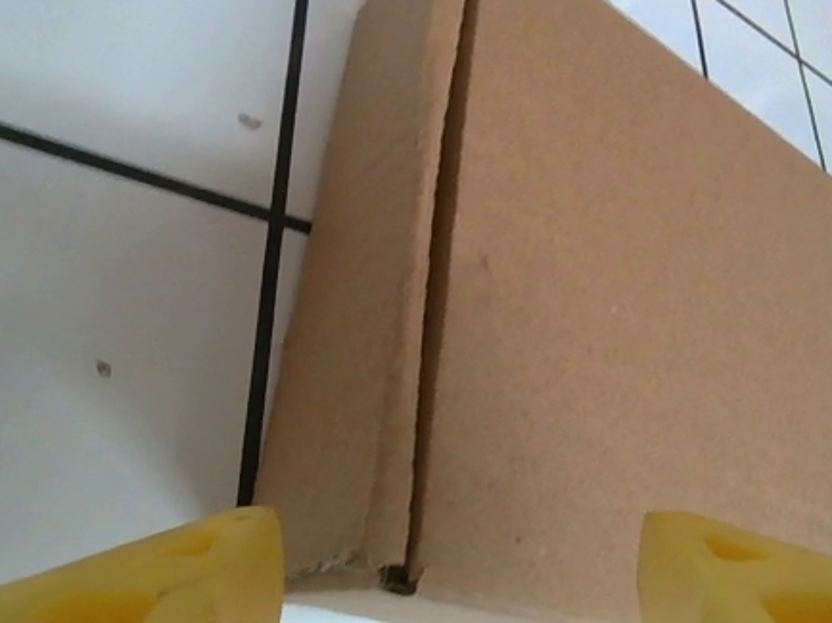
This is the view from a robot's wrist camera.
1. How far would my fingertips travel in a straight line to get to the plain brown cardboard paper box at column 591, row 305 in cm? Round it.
8 cm
